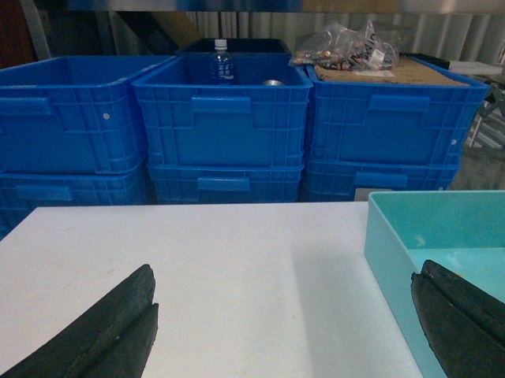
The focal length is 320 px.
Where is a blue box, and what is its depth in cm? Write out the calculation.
Pixel: (248, 124)
Edges: (144, 111), (305, 111)
Span in the image = 305 - 144 = 161 px
True span: about 28.5 cm
Depth = focal length * true span / span in the image = 320 * 28.5 / 161 = 56.6 cm
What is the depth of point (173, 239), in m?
0.508
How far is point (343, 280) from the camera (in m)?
0.428
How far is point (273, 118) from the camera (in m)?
0.566
